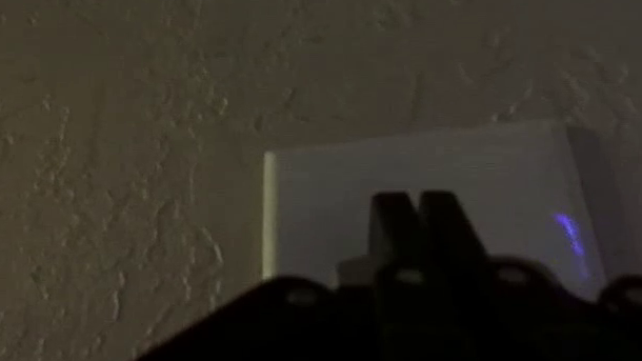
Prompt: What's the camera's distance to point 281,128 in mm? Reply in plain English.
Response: Maybe 226 millimetres.

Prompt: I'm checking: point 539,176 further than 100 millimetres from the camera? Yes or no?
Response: yes

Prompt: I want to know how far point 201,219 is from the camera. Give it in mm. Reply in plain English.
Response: Depth: 214 millimetres.

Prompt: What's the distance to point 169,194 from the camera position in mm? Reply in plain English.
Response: Close to 220 millimetres.

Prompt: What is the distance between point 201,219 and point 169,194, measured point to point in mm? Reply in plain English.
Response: About 14 millimetres.

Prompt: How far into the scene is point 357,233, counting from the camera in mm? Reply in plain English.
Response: That's 205 millimetres.

